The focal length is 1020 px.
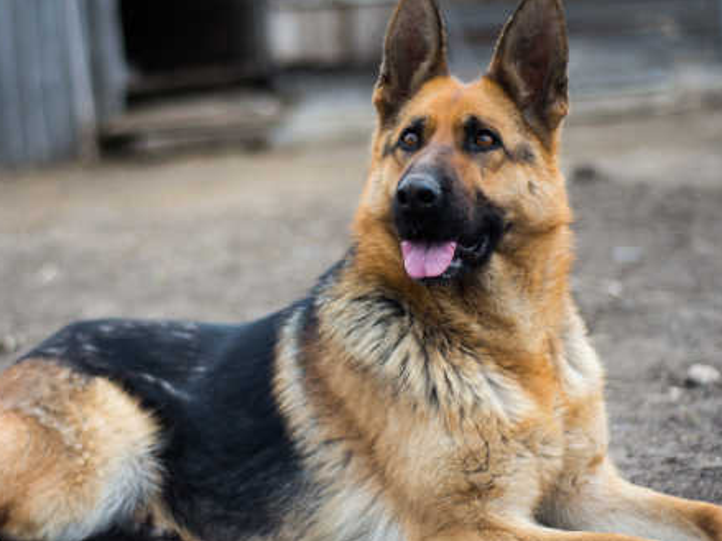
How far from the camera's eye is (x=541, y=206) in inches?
128

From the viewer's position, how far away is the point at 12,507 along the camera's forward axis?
330 centimetres

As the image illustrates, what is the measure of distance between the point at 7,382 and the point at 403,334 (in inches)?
55.7

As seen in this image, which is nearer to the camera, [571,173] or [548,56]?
[548,56]

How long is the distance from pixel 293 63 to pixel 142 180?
224 cm

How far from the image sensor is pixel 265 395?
10.8 ft

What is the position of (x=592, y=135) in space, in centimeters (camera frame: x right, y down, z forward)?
(249, -145, 1115)

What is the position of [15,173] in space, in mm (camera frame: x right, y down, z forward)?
(-3517, -988, 10246)

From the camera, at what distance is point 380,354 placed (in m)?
3.12

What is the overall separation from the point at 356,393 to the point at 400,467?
10.6 inches

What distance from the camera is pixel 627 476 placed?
364 cm

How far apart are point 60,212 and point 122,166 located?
194cm

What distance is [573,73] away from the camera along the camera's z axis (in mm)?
11882

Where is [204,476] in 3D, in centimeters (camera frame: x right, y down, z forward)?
(-51, 66, 331)

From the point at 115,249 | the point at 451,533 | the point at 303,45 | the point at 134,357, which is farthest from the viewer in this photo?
the point at 303,45

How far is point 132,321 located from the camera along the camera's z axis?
12.1 feet

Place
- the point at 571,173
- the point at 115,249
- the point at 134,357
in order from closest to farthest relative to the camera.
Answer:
1. the point at 134,357
2. the point at 115,249
3. the point at 571,173

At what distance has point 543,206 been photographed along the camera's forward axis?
327 centimetres

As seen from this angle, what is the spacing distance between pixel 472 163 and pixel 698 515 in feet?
4.03

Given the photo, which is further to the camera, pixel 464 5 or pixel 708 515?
pixel 464 5

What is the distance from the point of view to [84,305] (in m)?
6.17

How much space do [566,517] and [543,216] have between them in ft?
3.05

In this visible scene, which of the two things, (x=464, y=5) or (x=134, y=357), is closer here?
(x=134, y=357)
